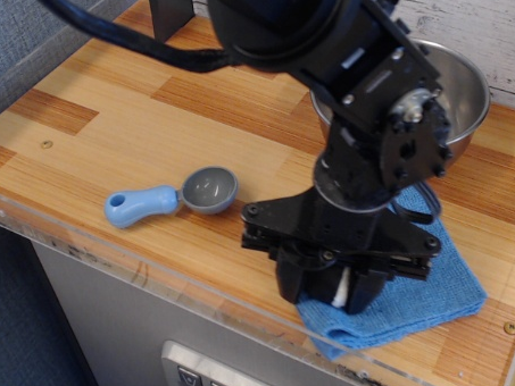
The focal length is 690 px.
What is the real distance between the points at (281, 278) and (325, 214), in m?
0.065
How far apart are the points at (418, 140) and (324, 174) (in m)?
0.057
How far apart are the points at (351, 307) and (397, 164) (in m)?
0.137
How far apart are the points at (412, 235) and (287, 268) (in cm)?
6.7
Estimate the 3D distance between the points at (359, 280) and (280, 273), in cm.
4.3
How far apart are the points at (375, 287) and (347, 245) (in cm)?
3.7
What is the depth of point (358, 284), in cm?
37.4
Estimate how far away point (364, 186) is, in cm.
29.7
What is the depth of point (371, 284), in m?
0.363
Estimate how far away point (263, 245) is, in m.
0.366
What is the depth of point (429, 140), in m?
0.279
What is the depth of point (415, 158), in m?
0.284
